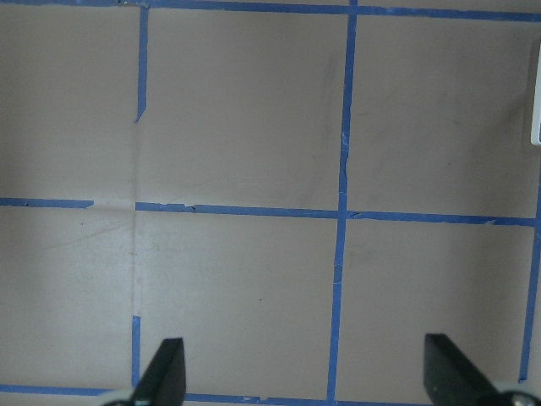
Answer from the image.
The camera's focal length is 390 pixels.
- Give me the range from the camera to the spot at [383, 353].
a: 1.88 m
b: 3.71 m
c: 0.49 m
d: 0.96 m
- c
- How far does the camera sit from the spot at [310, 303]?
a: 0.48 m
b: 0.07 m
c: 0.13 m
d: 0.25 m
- a
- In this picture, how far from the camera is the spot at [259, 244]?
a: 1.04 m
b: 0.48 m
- b
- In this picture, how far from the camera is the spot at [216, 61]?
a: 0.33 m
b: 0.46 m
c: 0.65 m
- b
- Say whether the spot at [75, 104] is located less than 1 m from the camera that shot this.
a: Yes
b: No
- a
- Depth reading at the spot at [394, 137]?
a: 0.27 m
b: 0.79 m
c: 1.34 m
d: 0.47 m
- d
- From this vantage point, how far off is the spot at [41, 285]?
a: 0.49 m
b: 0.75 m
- a
